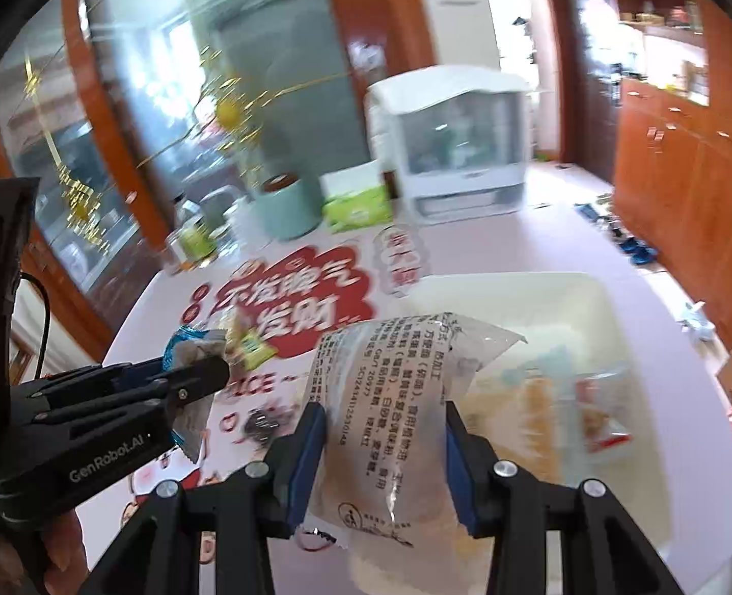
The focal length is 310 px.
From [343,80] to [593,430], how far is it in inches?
29.02

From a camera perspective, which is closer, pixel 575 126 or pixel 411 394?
pixel 411 394

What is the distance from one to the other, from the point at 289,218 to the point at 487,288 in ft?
1.534

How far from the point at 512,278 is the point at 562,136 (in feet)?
10.117

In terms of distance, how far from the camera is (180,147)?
614mm

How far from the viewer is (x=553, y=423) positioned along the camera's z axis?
21.1 centimetres

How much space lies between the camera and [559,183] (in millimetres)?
2142

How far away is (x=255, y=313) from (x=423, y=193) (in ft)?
1.188

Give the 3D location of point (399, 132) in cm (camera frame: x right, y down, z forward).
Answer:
(5.2, -27.8, 46.8)

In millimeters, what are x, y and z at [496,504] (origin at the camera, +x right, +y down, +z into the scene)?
(33, 51, 60)

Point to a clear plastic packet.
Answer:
(393,385)

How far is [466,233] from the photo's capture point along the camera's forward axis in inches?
21.48

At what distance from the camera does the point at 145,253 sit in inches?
61.63

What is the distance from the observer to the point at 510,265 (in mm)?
458

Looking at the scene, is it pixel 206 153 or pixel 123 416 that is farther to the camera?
pixel 206 153

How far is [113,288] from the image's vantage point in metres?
1.255

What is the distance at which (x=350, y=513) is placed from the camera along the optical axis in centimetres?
9.7

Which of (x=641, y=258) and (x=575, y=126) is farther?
(x=575, y=126)
